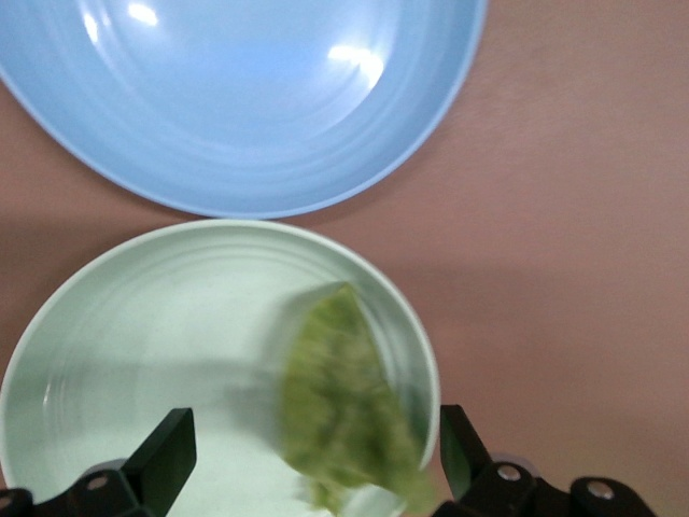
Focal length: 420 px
Give me the range from the camera to the surface at (481, 138).
=> 0.214m
What's the as-the-crow-flies distance from the surface at (481, 138) to the lettuce located at (341, 415)?
=> 0.157m
Camera-to-surface at (401, 58) range?
=> 0.192m
In this picture, how far from the camera is the lettuce located at (341, 415)?
=> 0.204m
Is the surface at (517, 330) further back in the scene than the surface at (156, 215)? (yes/no)
=> Yes
The surface at (307, 172) — depth?
=> 0.191m
What's the distance from my viewpoint to the surface at (588, 465)?
=> 0.270m
Judge whether the surface at (652, 449) lies more than 0.11m away from the camera. (yes/no)
=> Yes
